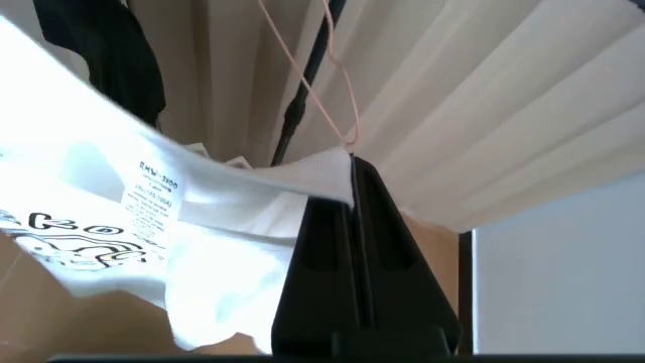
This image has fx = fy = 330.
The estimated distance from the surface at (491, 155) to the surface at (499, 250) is 52.3 cm.
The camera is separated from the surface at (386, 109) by 90.8 cm.
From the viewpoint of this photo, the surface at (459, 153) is 100.5 cm away.
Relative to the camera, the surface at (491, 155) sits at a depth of 97.3 cm.
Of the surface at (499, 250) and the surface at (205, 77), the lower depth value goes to the surface at (205, 77).
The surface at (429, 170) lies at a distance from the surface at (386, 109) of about 33.3 cm.
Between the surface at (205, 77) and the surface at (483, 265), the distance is 128.1 cm.
